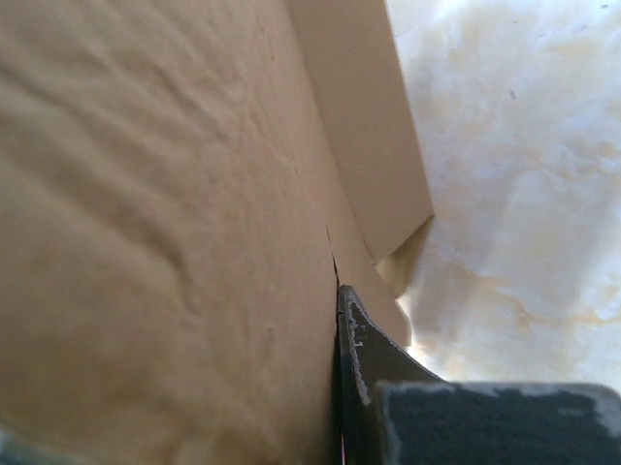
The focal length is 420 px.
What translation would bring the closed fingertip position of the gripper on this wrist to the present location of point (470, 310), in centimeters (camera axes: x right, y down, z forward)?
(7.8, 2.2, 7.5)

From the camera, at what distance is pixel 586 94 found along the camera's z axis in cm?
19.5

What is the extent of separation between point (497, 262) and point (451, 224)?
0.03 metres

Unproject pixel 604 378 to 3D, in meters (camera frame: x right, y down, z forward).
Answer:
(0.134, 0.067, 0.177)

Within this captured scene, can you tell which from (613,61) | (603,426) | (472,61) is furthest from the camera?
(472,61)

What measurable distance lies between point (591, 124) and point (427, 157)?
0.09 m

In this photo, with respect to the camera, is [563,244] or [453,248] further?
[453,248]

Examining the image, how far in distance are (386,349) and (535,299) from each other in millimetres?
149

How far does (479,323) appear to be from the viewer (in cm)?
21.9

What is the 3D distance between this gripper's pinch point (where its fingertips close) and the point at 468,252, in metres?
0.11

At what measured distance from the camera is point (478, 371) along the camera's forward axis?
0.22 metres

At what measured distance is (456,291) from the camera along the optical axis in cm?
23.0

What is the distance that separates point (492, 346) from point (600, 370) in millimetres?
50

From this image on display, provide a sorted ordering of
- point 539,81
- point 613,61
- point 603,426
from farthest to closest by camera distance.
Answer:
point 539,81 → point 613,61 → point 603,426

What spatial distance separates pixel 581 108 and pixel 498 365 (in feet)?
0.45

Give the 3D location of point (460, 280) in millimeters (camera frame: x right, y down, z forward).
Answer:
(85, 27, 229)

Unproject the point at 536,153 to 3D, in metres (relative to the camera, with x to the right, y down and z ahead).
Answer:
(0.118, -0.041, 0.209)

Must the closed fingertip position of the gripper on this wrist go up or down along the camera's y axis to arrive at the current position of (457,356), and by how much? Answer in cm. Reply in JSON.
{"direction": "down", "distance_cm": 4.7}

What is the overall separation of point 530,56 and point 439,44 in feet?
0.19

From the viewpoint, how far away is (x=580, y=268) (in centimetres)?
18.9

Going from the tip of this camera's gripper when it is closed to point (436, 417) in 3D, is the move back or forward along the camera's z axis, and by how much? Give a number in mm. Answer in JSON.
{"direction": "back", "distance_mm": 117}

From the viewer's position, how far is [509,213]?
215mm

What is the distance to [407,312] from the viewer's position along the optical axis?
250mm

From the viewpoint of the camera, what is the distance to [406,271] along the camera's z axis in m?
0.25

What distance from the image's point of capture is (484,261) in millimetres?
221

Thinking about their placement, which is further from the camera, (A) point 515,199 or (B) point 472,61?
(B) point 472,61

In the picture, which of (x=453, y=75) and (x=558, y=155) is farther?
(x=453, y=75)
